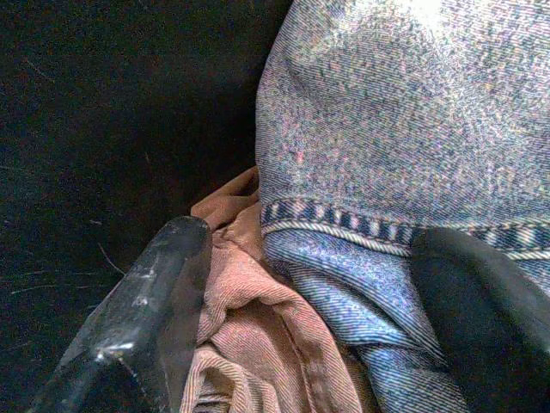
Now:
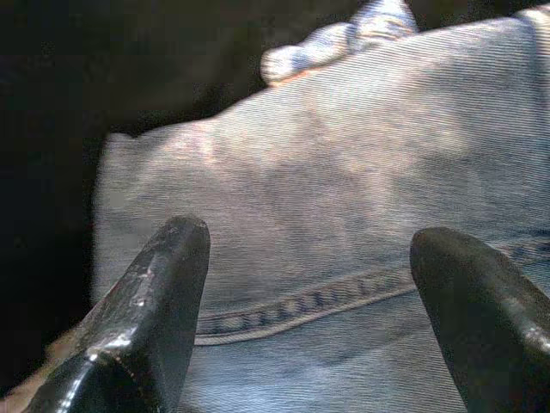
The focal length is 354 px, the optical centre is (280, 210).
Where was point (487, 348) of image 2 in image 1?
on the gripper
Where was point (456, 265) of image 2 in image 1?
on the gripper
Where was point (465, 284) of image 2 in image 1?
on the gripper
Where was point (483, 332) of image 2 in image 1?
on the gripper
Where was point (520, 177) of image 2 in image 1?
out of view
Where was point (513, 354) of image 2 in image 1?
on the gripper
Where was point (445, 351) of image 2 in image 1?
on the gripper
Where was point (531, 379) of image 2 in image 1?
on the gripper
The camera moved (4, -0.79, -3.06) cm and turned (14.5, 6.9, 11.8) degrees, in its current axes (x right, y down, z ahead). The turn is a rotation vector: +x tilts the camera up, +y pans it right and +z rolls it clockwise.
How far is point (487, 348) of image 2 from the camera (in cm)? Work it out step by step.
In image 1: it moves with the camera, so can't triangulate
Estimated depth ~ 7.0 cm
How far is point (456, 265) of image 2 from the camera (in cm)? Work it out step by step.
In image 1: it moves with the camera, so can't triangulate
Estimated depth ~ 7.6 cm
